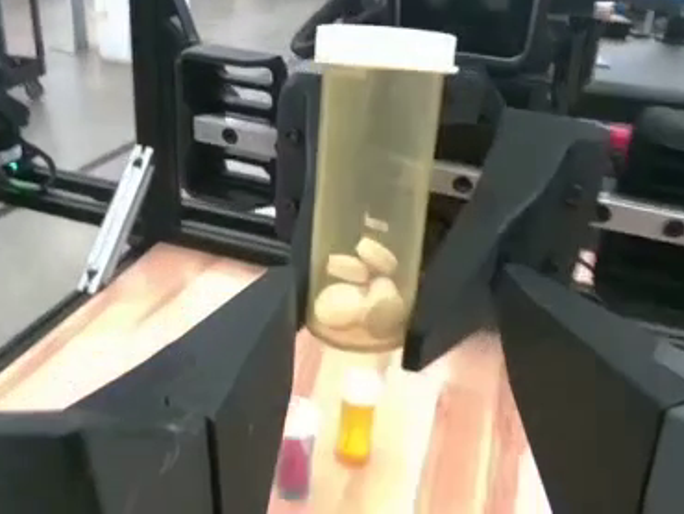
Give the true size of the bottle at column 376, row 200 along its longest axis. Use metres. 0.063 m
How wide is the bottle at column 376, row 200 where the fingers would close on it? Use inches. 0.9 in
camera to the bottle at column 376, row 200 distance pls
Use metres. 0.112 m
